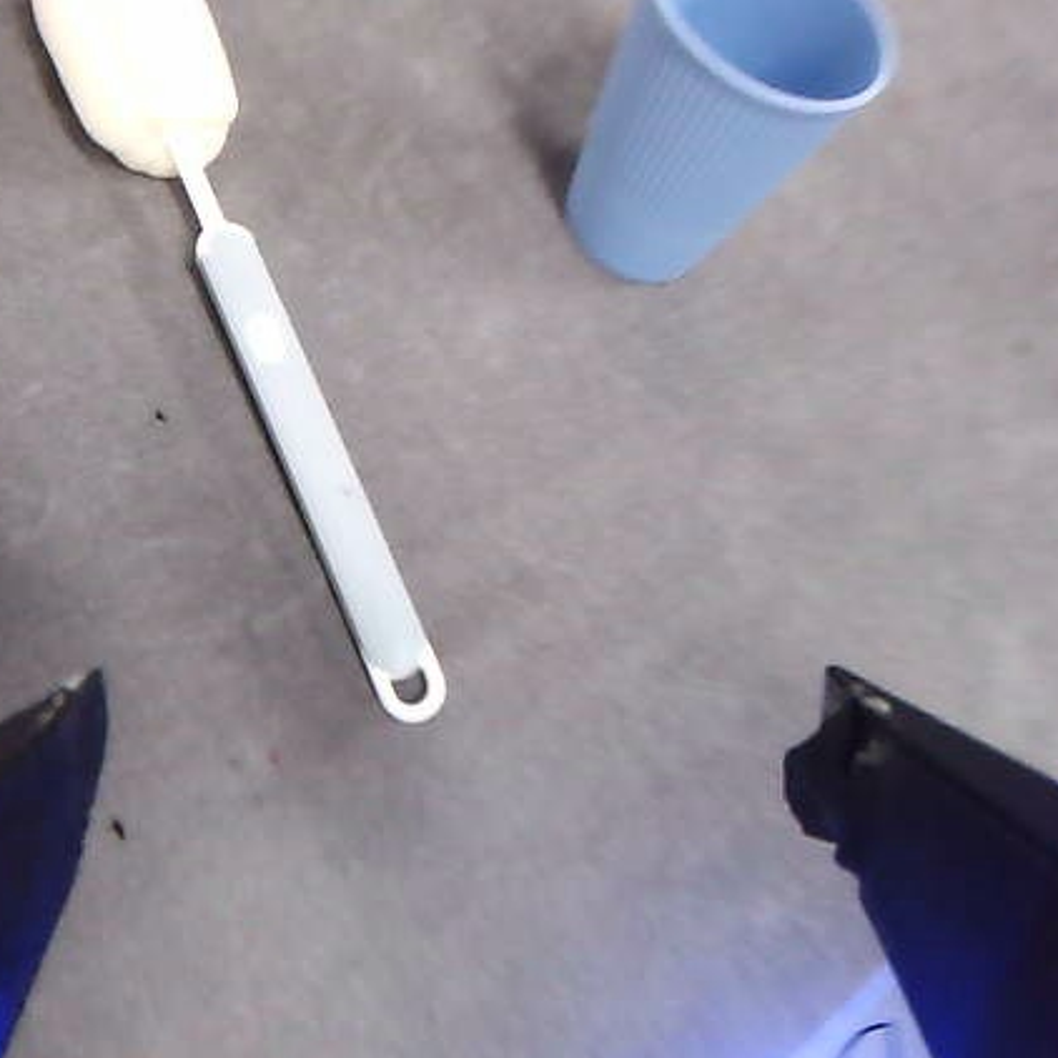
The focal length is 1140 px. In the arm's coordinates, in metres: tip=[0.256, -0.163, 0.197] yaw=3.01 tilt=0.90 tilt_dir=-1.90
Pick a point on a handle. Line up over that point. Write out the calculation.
Handle: at (307, 439)
Spot straight below the gripper: (285, 941)
Error right in the image ≈ -0.006 m
Error up in the image ≈ 0.137 m
Image right, in the arm's axes = (cos(yaw), sin(yaw)) = (cos(3.01), sin(3.01)) = (-0.991, 0.131)
Image up, in the arm's axes = (-sin(yaw), cos(yaw)) = (-0.131, -0.991)
Move = error right × image right + error up × image up = -0.006 × (-0.991, 0.131) + 0.137 × (-0.131, -0.991) = (-0.012, -0.137) m
New position = tip + move = (0.256, -0.163) + (-0.012, -0.137) = (0.244, -0.300) m
Distance to move = √((-0.012)² + (-0.137)²) = 0.138 m
Already lined up (within 0.02 m)? 0.138 ≥ 0.02, so no
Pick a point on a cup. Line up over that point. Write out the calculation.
Cup: at (758, 41)
Spot straight below the gripper: (285, 941)
Error right in the image ≈ 0.135 m
Error up in the image ≈ 0.286 m
Image right, in the arm's axes = (cos(yaw), sin(yaw)) = (cos(3.01), sin(3.01)) = (-0.991, 0.131)
Image up, in the arm's axes = (-sin(yaw), cos(yaw)) = (-0.131, -0.991)
Move = error right × image right + error up × image up = 0.135 × (-0.991, 0.131) + 0.286 × (-0.131, -0.991) = (-0.171, -0.266) m
New position = tip + move = (0.256, -0.163) + (-0.171, -0.266) = (0.085, -0.429) m
Distance to move = √((-0.171)² + (-0.266)²) = 0.316 m
Already lined up (within 0.02 m)? 0.316 ≥ 0.02, so no
